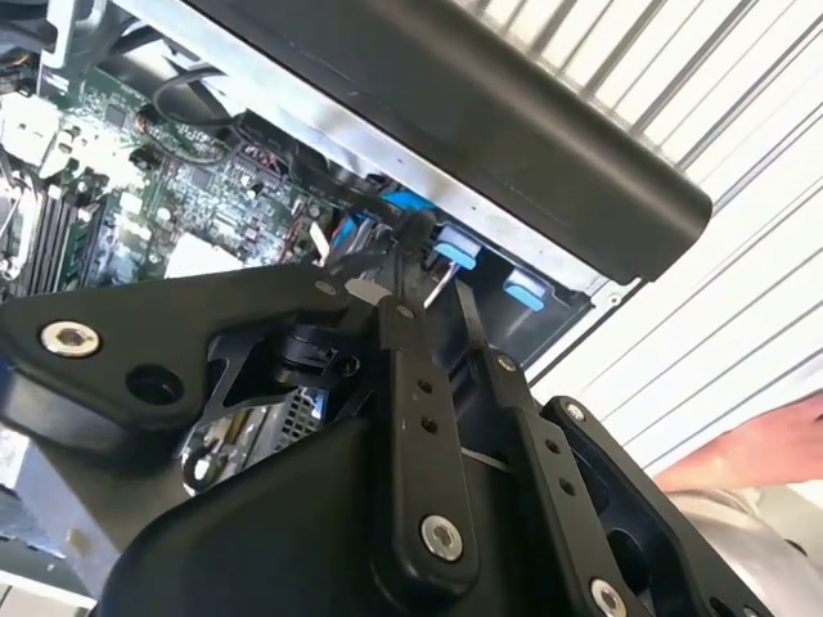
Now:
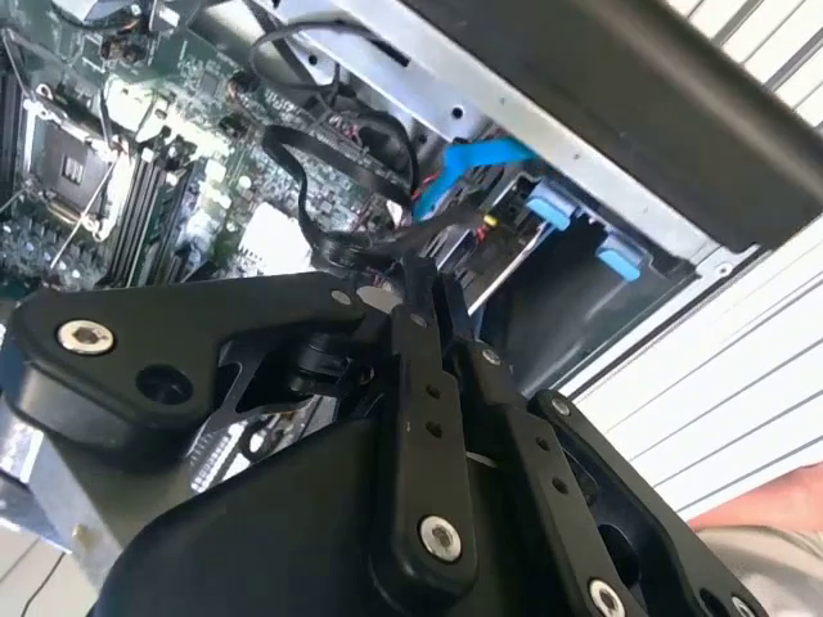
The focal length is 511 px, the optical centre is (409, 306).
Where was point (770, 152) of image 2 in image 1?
[643, 197]
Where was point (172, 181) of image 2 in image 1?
[85, 218]
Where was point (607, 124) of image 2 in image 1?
[498, 179]
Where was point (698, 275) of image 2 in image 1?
[593, 305]
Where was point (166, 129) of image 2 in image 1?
[73, 161]
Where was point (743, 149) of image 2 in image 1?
[620, 196]
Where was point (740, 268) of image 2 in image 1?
[627, 297]
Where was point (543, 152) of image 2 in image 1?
[441, 204]
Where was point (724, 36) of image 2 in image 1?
[613, 61]
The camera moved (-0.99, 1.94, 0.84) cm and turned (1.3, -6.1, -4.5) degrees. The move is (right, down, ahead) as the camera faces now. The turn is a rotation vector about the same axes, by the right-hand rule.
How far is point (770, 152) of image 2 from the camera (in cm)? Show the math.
Same point in image 1: (643, 197)
Lens distortion: small
Without the rotation = (643, 197) rotated by (-1.3, 6.1, 4.5) degrees = (719, 225)
Shift in y = 225 - 152 = 73 px
Pixels from centre = 225 - 306 = -81 px
Depth = (focal length · move down - pixels from centre · move ahead) / shift = (511 · 1.94 - (-81) · 0.84) / 73 = (991.34 - (-68.04)) / 73 = 1059.38 / 73 = 14.5 cm
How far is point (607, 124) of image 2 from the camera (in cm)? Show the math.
Same point in image 1: (498, 179)
Lens distortion: small
Without the rotation = (498, 179) rotated by (-1.3, 6.1, 4.5) degrees = (564, 198)
Shift in y = 198 - 124 = 74 px
Pixels from centre = 198 - 306 = -108 px
Depth = (focal length · move down - pixels from centre · move ahead) / shift = (511 · 1.94 - (-108) · 0.84) / 74 = (991.34 - (-90.72)) / 74 = 1082.06 / 74 = 14.6 cm
